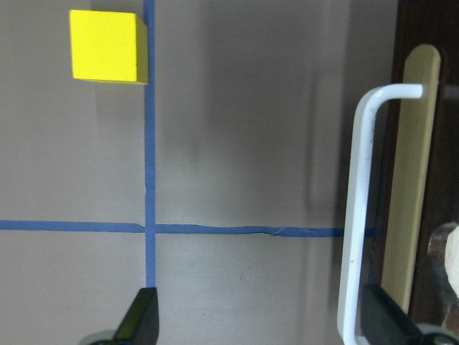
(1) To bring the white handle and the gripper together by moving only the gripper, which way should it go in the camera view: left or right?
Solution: right
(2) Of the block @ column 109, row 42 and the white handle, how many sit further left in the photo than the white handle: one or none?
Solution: one
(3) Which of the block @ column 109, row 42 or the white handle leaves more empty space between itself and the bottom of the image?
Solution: the block
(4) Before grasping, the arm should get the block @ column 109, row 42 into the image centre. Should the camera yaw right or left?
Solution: left
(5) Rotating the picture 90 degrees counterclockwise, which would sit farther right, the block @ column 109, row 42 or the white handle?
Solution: the white handle
